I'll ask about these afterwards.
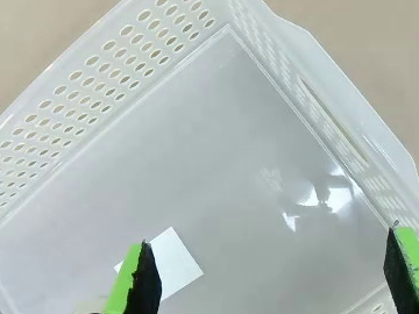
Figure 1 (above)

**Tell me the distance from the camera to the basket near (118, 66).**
It's about 8.9 inches away.

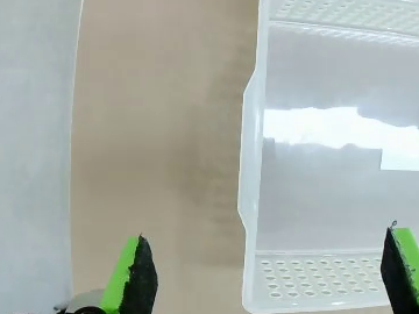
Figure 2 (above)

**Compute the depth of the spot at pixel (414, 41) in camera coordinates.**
It's roughly 12.2 inches from the lens.

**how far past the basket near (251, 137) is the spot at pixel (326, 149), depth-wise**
Looks like 2.9 inches.

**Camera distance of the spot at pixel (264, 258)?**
Somewhere near 13.0 inches.

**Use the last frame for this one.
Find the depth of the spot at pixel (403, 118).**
Estimated at 12.6 inches.

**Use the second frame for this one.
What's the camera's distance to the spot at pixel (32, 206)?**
I'd estimate 46.9 inches.

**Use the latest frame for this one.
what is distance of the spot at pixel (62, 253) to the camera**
Looks like 47.9 inches.

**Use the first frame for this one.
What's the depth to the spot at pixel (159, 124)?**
The camera is 10.3 inches from the spot at pixel (159, 124).

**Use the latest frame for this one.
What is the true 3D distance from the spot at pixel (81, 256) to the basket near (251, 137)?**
That's roughly 7.2 inches.

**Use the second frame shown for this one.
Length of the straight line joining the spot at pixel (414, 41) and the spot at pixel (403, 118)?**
I'd say 2.6 inches.

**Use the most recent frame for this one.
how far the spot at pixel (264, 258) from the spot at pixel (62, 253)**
About 40.9 inches.

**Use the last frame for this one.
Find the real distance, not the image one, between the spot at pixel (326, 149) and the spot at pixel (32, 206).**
Roughly 42.5 inches.

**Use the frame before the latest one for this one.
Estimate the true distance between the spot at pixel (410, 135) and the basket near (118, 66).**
Approximately 6.7 inches.

